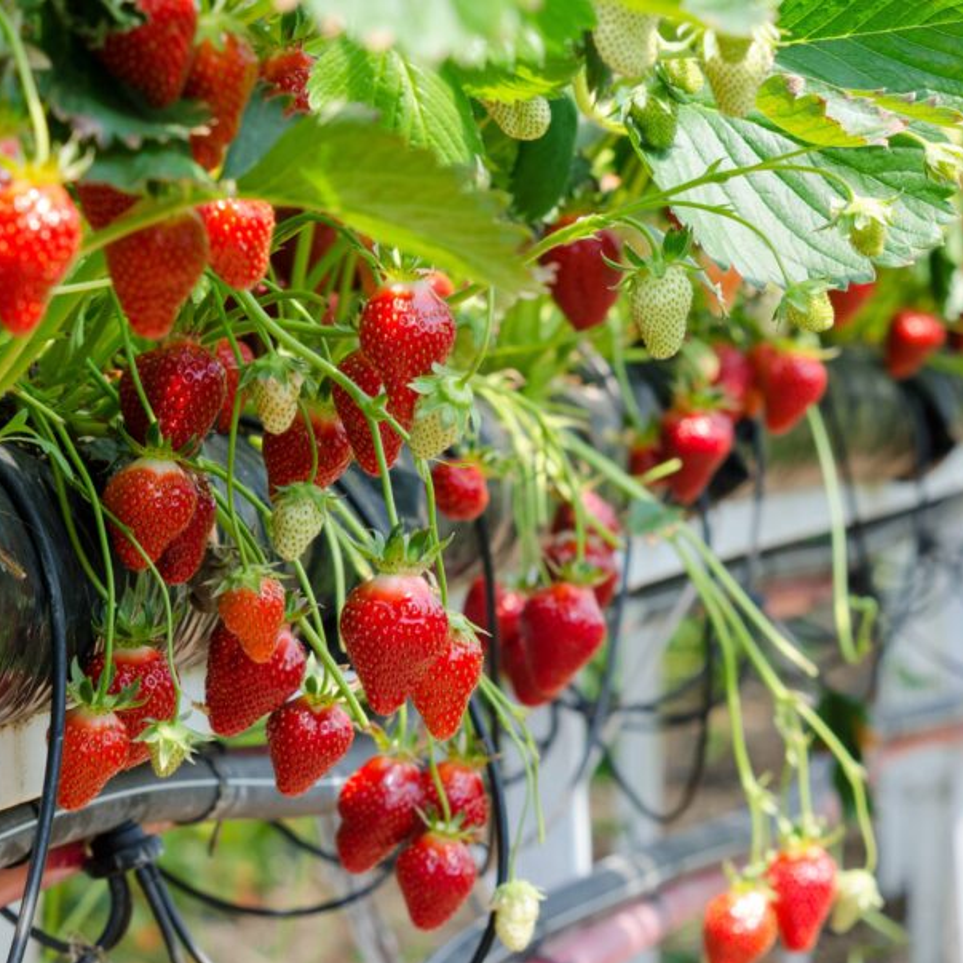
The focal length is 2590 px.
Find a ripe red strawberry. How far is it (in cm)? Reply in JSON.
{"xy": [27, 249], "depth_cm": 66.5}
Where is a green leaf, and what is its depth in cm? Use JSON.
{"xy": [794, 200], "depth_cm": 87.4}
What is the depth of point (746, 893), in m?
1.209
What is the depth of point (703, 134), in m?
0.878
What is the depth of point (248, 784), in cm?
104.4
